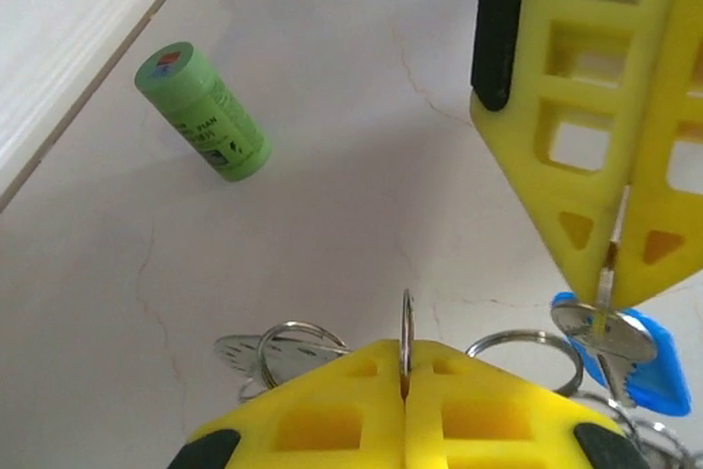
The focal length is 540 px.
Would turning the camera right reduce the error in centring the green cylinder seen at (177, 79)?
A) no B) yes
A) no
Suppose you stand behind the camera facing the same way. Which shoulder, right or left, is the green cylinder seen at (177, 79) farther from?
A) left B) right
B) right
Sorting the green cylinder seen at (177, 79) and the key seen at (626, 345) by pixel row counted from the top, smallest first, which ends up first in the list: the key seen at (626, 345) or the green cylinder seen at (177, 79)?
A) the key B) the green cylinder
B) the green cylinder
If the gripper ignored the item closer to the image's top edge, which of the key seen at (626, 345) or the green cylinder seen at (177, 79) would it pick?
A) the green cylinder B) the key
B) the key
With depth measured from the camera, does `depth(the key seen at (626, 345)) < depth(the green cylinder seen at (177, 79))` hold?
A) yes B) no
A) yes
